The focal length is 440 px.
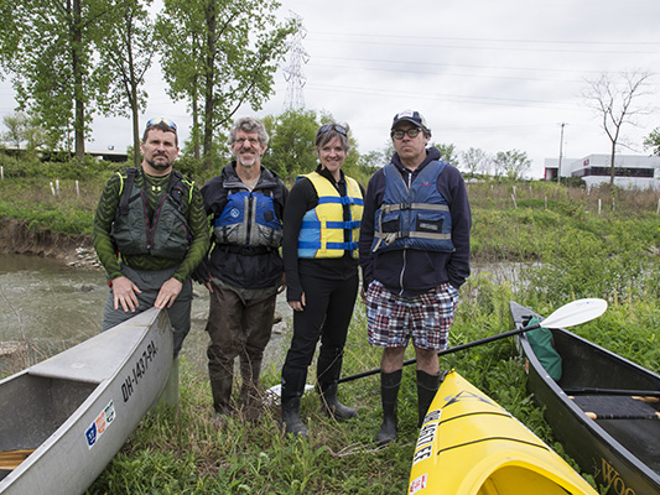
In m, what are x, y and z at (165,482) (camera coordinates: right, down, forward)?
(-0.84, 1.20, 2.25)

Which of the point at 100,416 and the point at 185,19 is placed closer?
the point at 100,416

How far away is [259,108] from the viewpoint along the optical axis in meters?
18.1

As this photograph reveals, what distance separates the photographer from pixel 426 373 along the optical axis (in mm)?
2557

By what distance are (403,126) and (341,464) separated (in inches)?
75.2

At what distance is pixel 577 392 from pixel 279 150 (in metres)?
31.4

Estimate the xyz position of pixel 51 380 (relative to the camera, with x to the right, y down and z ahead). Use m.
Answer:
(-1.48, 0.71, 2.37)

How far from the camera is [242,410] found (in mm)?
2853

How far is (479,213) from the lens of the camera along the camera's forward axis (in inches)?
595

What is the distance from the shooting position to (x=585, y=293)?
5.04 m

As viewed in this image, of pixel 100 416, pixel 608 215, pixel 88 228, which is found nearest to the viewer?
pixel 100 416

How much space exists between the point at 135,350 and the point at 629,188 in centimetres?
2602

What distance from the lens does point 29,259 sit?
38.6 ft

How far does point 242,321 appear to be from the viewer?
2.77 metres

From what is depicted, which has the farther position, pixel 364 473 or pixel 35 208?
pixel 35 208

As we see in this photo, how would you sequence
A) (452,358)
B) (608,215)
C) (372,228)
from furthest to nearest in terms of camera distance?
(608,215) → (452,358) → (372,228)

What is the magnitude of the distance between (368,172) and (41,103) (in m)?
21.9

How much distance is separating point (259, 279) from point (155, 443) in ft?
3.57

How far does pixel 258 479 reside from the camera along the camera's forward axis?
88.8 inches

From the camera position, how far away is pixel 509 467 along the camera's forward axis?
198cm

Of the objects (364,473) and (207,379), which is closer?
(364,473)

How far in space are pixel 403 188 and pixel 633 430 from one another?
2.21 meters

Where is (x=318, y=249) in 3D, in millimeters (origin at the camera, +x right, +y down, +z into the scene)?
(-62, 11, 2492)
